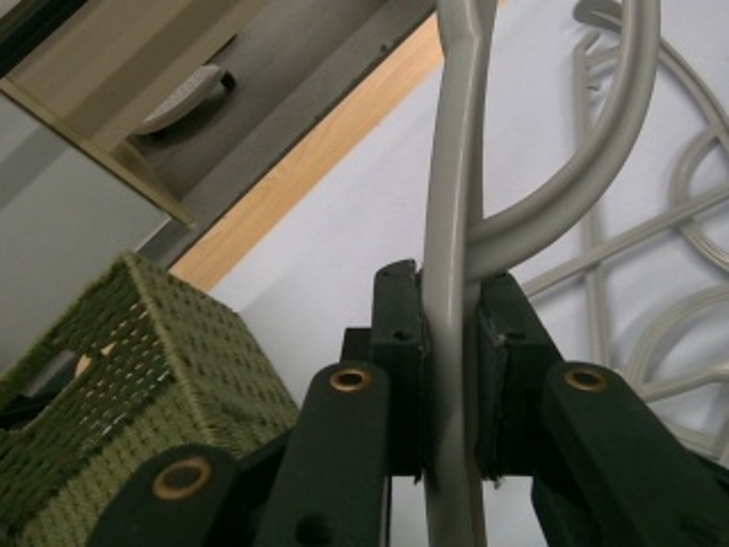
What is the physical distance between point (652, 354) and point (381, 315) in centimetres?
25.4

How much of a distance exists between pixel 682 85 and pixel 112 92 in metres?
1.300

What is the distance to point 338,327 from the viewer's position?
387 millimetres

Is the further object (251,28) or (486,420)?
(251,28)

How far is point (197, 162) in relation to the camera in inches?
66.87

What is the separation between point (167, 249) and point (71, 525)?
123.1 cm

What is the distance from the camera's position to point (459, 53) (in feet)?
0.307

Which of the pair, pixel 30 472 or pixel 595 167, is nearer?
pixel 595 167

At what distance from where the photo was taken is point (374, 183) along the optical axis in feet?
1.450

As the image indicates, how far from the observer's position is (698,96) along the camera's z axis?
33.2 cm

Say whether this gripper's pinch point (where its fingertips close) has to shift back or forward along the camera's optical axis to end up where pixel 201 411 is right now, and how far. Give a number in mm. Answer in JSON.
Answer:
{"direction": "forward", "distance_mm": 142}

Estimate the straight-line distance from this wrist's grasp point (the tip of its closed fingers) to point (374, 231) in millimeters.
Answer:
307

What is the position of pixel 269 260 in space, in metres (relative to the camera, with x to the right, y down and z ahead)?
(-0.085, -0.011, 0.454)

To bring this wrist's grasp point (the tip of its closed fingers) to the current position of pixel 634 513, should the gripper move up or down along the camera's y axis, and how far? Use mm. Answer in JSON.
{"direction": "down", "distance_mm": 17}

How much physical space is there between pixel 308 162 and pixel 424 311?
459 mm

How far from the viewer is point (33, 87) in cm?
117.3

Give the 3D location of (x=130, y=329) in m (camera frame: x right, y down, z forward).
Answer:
(-0.180, 0.043, 0.390)

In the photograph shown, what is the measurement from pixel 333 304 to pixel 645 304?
0.223 metres

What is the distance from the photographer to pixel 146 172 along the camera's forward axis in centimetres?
162.3

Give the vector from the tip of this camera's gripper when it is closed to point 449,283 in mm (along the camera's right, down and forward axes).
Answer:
(0, -6, -26)

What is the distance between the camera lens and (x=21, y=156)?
120.4cm

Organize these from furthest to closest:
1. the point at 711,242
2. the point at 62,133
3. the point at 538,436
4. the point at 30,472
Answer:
1. the point at 62,133
2. the point at 30,472
3. the point at 711,242
4. the point at 538,436

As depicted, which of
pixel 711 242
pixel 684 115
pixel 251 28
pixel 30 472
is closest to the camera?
pixel 711 242

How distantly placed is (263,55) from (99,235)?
0.902 metres

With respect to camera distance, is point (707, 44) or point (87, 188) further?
point (87, 188)

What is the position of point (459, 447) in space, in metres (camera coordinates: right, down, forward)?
(0.016, 0.030, 0.084)

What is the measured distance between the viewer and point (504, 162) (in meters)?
0.389
